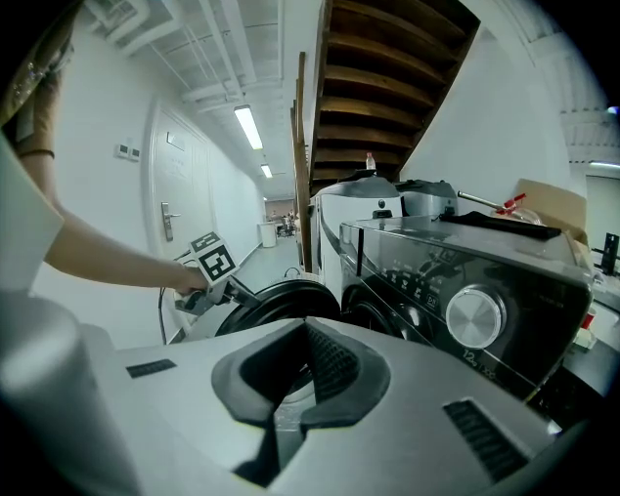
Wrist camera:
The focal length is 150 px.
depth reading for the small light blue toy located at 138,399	not in this picture
camera-to-point 396,310 distance	0.24m
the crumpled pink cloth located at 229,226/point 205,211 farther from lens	can't see any crumpled pink cloth
